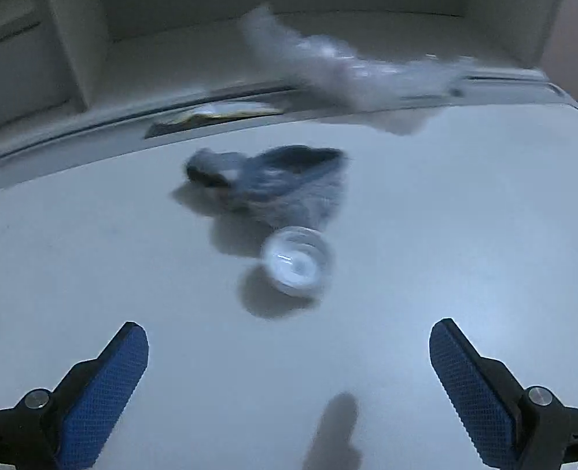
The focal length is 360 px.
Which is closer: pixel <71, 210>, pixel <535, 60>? pixel <71, 210>
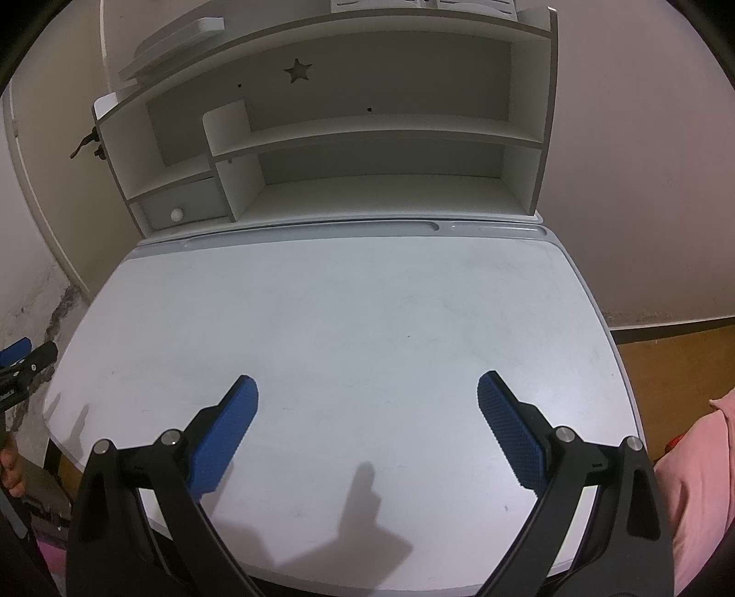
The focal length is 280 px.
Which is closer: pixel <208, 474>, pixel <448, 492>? pixel <208, 474>
